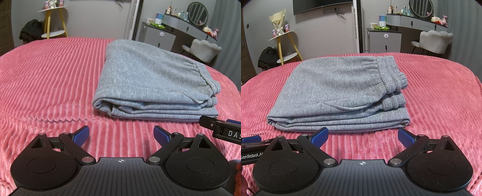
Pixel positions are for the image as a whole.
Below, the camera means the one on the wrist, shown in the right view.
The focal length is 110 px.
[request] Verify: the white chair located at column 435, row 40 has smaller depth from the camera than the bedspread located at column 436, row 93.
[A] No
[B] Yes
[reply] A
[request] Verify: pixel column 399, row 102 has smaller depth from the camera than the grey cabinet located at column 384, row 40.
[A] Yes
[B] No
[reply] A
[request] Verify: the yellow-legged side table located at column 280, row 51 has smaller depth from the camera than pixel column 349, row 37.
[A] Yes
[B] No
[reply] A
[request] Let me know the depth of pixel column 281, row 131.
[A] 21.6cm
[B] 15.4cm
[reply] A
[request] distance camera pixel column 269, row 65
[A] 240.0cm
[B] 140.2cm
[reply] B
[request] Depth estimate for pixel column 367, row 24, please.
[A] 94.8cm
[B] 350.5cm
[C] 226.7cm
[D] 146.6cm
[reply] D
